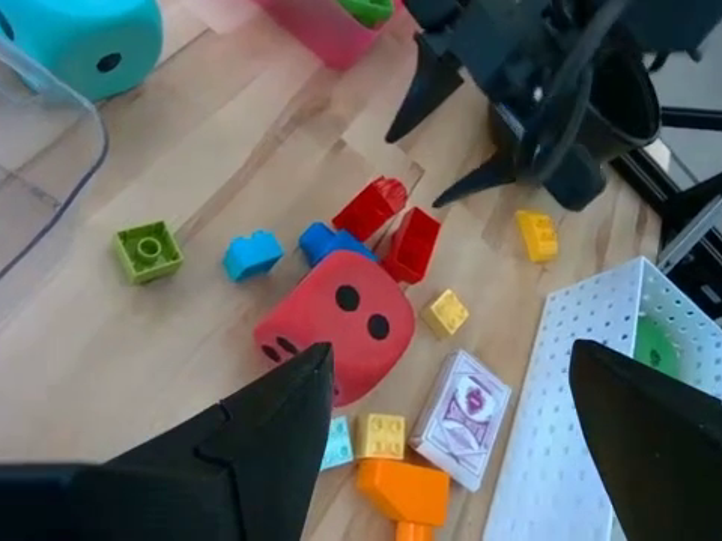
Between the soft red die at (336,319) and the surface at (417,214), which is further from where the shot was taken? Tell me briefly.
Answer: My answer is the surface at (417,214).
Find the distance between the soft red die at (336,319) and the surface at (289,178). [inches] Tell me briefly.
Answer: Around 6.6 inches.
how far is it the surface at (391,394) to the surface at (330,93)
[inches] Tell me briefly.
Answer: They're about 11.4 inches apart.
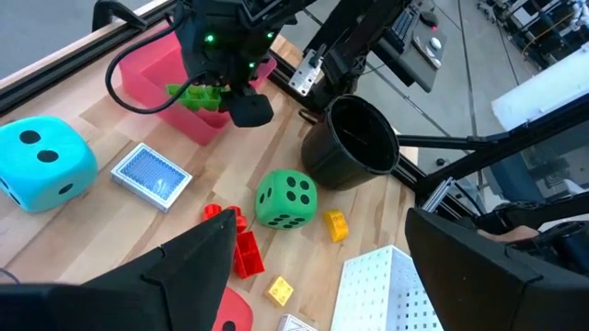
Between the surface at (17,28) and the long green block at (197,94), which is further from where the shot was taken? Tell me briefly.
Answer: My answer is the surface at (17,28).
Find the distance between the long green block at (197,94) and the surface at (500,62). [inches] Tell me briefly.
Answer: Around 241.6 inches.
how far is it the surface at (17,28) to the surface at (201,245)
[inches] Tell me briefly.
Answer: They're about 69.0 inches apart.
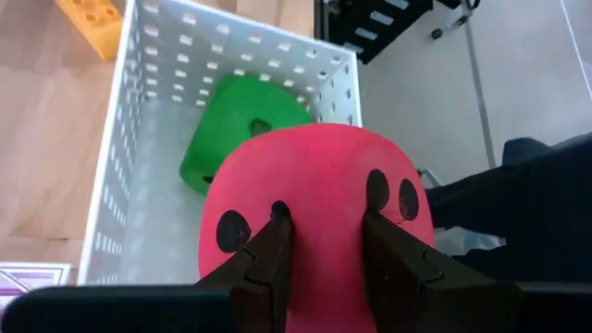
Between the surface at (367,232) and the green die at (236,120), which is further from where the shot was taken? Tell me briefly.
Answer: My answer is the green die at (236,120).
Find the distance between the surface at (135,117) and the green die at (236,120). [inches] Tell me briefly.
Answer: Around 2.9 inches.
how far is it the surface at (367,232) to the red soft die at (314,176)
[inches] Tell me briefly.
Answer: They're about 0.9 inches apart.
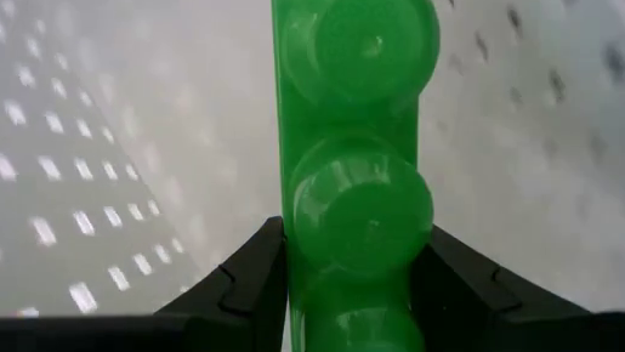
Between the surface at (96,149) and the green block at (351,149), which is further from where the shot was taken? Tell me briefly.
Answer: My answer is the surface at (96,149).
Find the distance between the surface at (96,149) and the white tray at (78,124). [inches] Tell me briefly.
Answer: Around 0.5 inches.
how far is it the green block at (351,149) to the surface at (501,189)
[inches] Tell me briefly.
Answer: They're about 4.7 inches apart.
